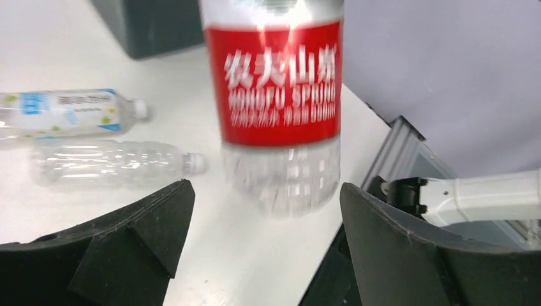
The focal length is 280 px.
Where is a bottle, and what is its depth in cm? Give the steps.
Pixel: (70, 113)
Endpoints: (72, 90), (74, 135)
Size in the image = sqrt((74 - 72)**2 + (135 - 90)**2) = 45 px
Physical size ~ 6.0 cm
Distance from the camera = focal length * physical size / size in the image = 280 * 6.0 / 45 = 37.3 cm
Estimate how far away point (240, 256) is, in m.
0.443
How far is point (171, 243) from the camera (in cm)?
11.9
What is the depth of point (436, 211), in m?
0.413
